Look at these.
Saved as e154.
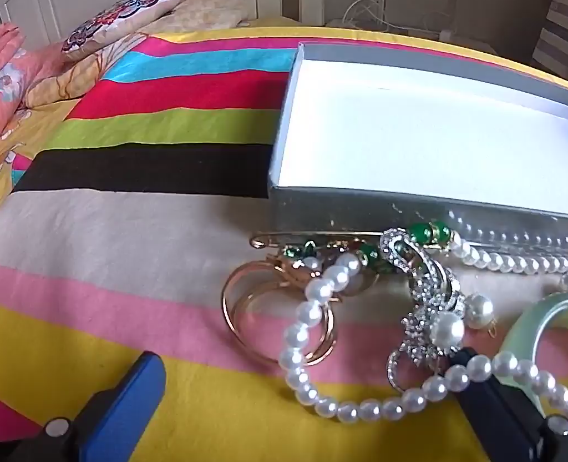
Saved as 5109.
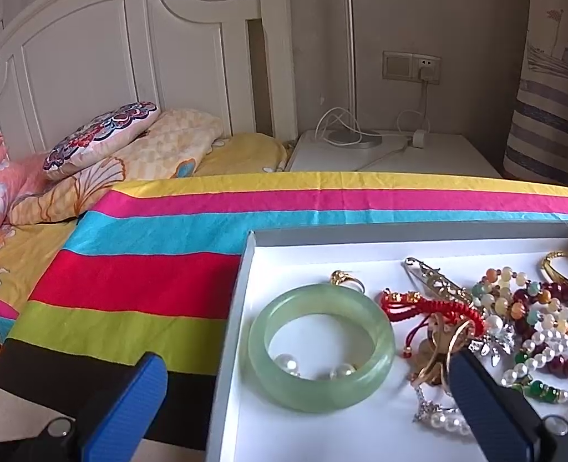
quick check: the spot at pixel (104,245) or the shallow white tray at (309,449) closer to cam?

shallow white tray at (309,449)

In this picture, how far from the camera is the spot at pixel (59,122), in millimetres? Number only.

1093

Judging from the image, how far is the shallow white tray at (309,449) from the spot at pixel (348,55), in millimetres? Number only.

972

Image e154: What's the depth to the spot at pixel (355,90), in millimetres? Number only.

233

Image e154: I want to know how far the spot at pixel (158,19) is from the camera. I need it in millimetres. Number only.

710

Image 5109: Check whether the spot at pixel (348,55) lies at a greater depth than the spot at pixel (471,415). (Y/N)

Y

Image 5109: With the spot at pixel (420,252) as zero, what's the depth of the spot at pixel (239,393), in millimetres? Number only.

-76

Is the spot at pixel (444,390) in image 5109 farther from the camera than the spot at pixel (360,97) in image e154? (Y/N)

N

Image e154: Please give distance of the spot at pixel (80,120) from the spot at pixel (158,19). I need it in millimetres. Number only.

653

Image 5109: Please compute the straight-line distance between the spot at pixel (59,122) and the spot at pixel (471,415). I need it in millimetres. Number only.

1474

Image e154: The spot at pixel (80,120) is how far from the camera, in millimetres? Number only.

250

